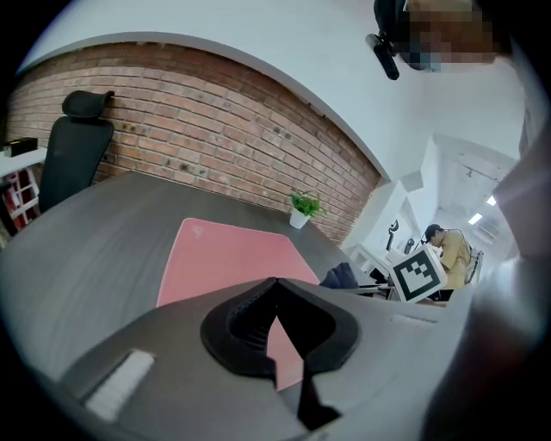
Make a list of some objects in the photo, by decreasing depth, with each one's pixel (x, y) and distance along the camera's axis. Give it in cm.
potted green plant: [306, 207], 68.7 cm
pink mat: [205, 257], 27.9 cm
dark blue cloth: [341, 276], 24.2 cm

